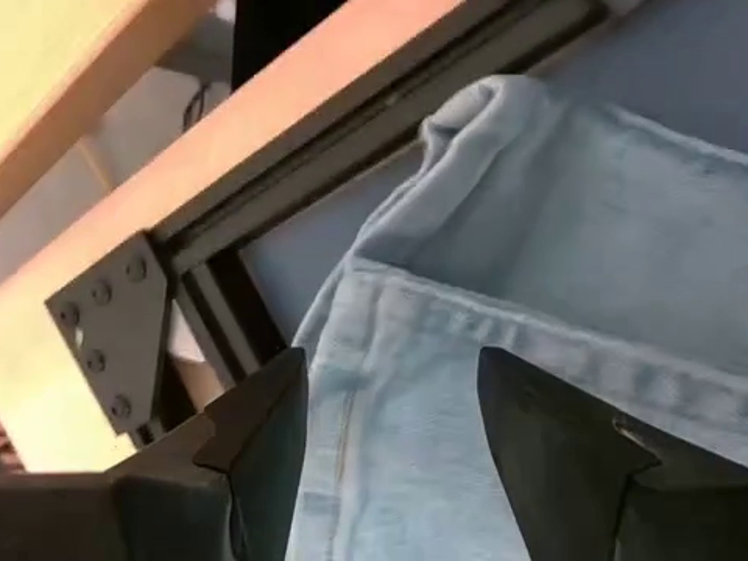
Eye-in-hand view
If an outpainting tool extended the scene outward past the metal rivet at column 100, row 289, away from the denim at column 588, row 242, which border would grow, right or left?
left
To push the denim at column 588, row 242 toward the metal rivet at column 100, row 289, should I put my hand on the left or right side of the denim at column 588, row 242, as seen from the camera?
right
